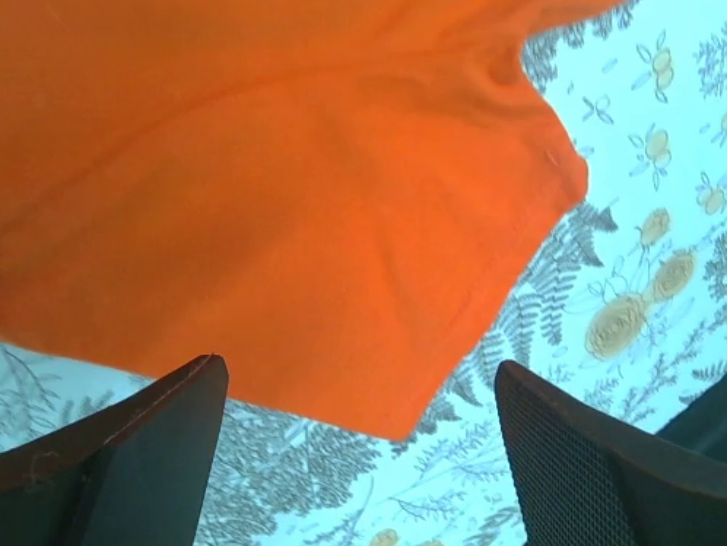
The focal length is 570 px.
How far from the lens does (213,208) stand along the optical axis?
194 mm

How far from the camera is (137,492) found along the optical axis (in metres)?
0.093

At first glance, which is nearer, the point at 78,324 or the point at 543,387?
the point at 543,387

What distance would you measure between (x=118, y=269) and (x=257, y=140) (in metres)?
0.063

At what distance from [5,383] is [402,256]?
151 millimetres

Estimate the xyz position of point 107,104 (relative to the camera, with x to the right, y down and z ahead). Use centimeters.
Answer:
(-7.5, -4.9, 16.9)

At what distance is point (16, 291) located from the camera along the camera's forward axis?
0.587ft

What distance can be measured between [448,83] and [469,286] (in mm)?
86

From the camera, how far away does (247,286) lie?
210 mm

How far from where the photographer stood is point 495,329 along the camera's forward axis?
27.2 centimetres

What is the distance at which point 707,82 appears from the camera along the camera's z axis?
0.839 ft

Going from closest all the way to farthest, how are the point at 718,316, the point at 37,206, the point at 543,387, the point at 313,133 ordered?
the point at 543,387 < the point at 37,206 < the point at 313,133 < the point at 718,316

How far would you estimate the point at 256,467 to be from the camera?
0.253 metres

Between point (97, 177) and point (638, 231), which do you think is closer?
point (97, 177)

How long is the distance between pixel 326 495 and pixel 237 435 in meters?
0.066

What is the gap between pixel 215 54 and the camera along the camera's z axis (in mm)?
175

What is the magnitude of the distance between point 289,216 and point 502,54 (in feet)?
0.313

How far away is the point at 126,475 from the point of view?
88 mm

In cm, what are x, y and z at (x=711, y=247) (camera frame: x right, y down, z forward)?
(18.8, -1.4, 30.8)

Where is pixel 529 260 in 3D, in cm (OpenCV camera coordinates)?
(7.4, -0.5, 25.6)

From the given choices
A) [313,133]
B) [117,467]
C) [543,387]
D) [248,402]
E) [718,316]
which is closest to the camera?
[117,467]

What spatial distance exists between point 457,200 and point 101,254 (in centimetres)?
13.2

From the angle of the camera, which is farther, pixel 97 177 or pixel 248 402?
pixel 248 402
